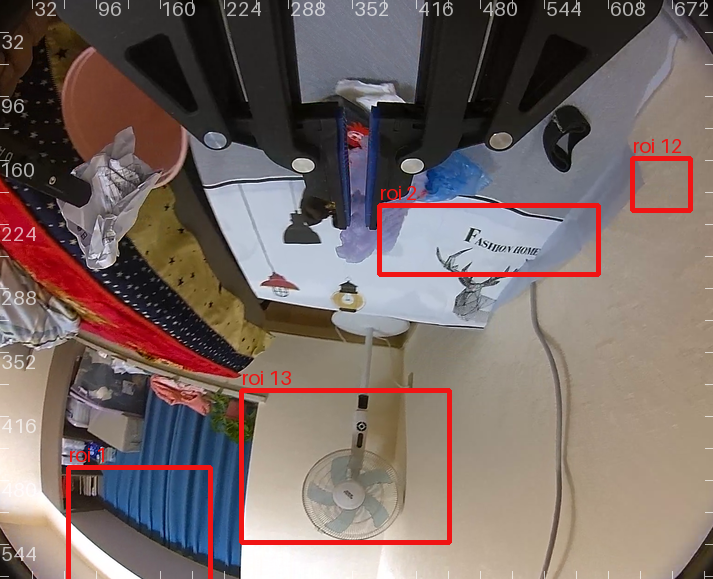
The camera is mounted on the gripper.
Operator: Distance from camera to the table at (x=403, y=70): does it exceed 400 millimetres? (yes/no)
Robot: No
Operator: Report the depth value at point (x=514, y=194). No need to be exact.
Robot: 282 millimetres
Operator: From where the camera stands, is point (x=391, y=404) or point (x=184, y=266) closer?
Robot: Point (x=184, y=266)
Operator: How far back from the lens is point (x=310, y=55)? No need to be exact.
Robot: 178 millimetres
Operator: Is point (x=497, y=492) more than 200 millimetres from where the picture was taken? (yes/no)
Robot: Yes
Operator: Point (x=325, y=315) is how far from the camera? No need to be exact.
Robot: 1510 millimetres
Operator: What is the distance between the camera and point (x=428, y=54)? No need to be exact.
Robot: 43 millimetres
